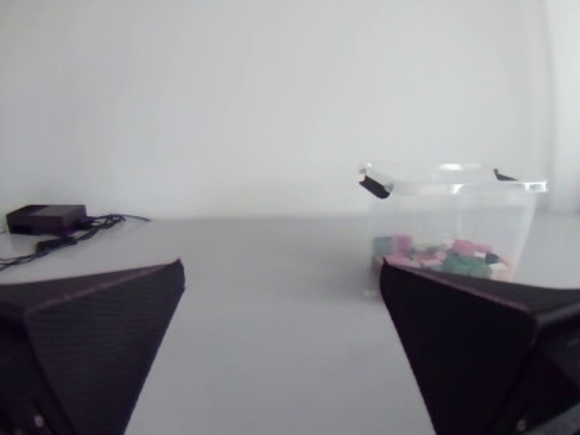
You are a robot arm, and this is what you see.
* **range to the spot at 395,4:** 66 cm
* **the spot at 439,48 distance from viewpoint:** 70 cm
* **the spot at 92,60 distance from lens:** 66 cm
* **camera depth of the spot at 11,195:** 75 cm
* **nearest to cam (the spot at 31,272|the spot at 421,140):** the spot at 31,272
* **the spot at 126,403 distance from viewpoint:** 7 cm
